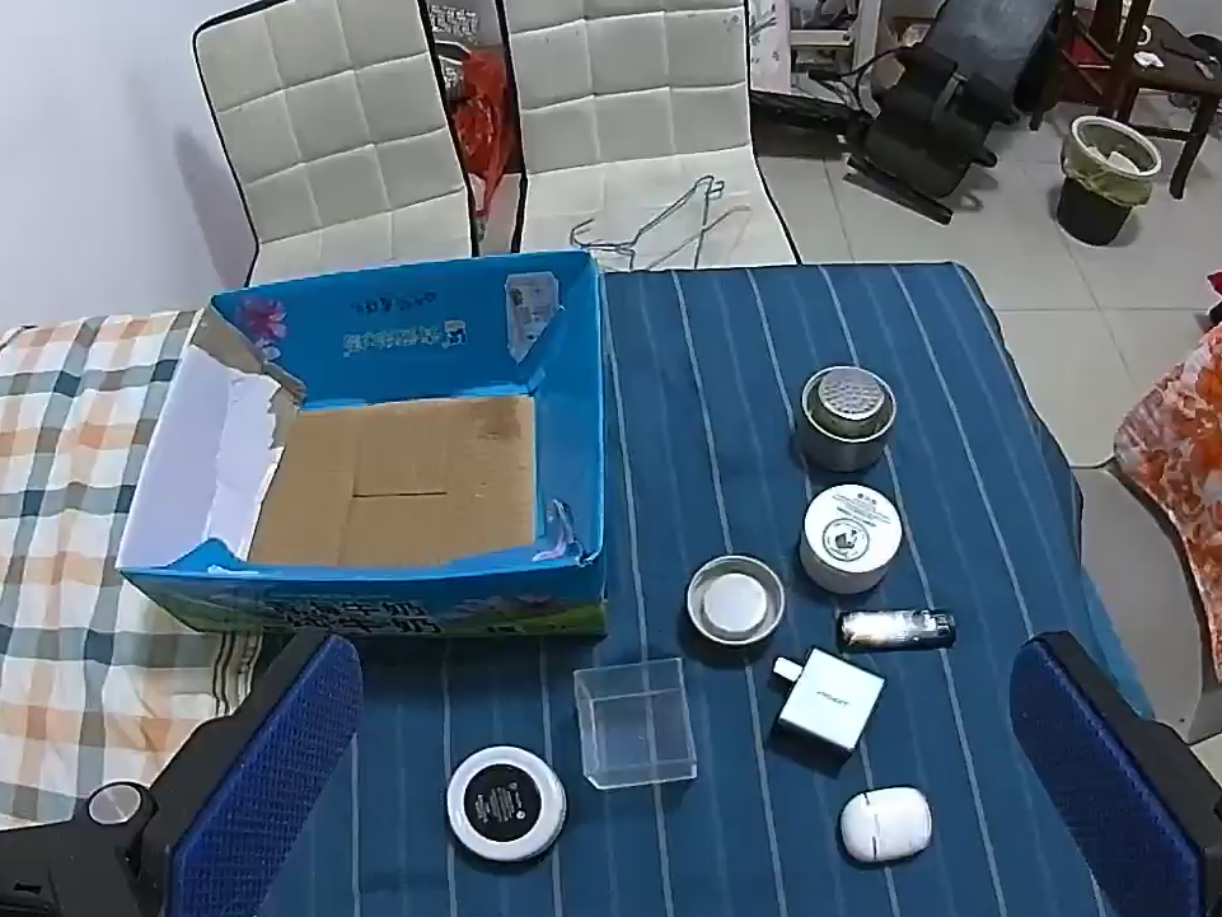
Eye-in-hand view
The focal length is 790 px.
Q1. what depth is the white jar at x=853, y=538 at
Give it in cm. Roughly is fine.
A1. 52 cm

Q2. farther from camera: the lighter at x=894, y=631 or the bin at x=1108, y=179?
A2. the bin

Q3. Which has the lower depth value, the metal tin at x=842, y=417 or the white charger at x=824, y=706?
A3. the white charger

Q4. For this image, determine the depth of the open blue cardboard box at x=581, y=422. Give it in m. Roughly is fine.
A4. 0.52 m

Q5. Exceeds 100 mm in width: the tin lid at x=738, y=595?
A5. no

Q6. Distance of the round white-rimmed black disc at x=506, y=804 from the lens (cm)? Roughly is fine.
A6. 43 cm

